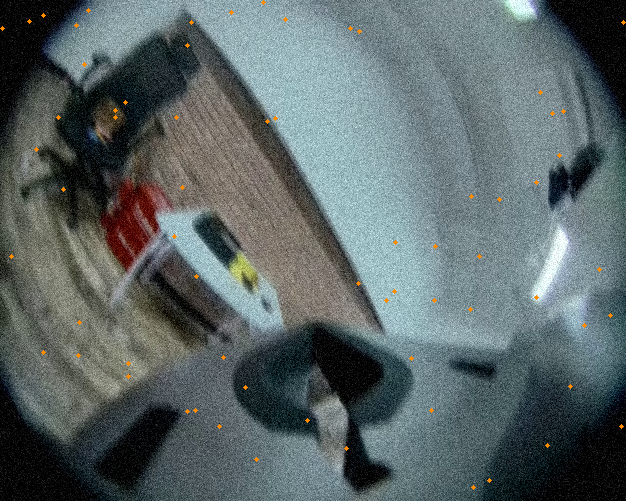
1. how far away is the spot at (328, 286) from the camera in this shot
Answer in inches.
53.0in
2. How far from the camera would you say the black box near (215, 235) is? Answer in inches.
22.4in
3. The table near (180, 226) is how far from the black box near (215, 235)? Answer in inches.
6.0in
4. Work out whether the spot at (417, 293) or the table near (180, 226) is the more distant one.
The spot at (417, 293)
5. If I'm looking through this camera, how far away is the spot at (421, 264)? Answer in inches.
62.1in
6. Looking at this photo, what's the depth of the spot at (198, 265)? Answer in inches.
17.0in
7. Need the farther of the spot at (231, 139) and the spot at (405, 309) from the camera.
The spot at (405, 309)
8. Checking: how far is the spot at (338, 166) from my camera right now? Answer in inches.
36.9in
